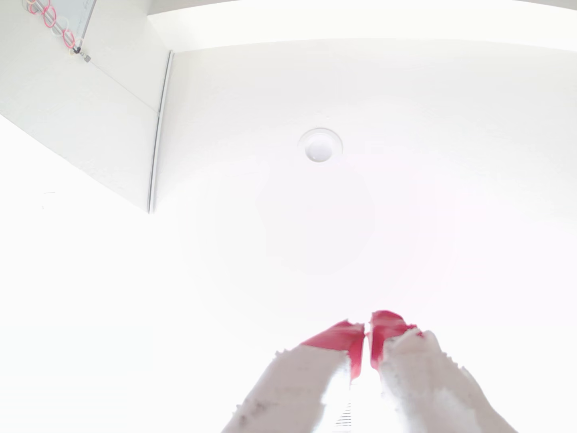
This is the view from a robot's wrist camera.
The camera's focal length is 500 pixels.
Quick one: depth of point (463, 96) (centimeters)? about 71.1 centimeters
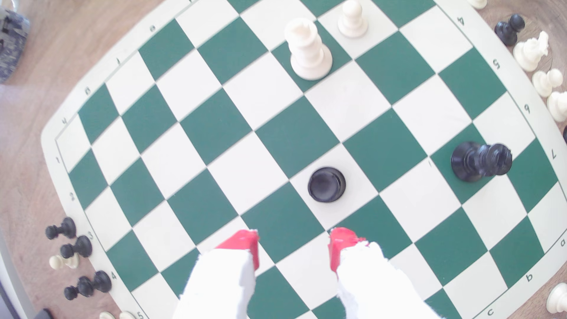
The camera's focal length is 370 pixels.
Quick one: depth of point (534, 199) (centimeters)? about 18.8 centimeters
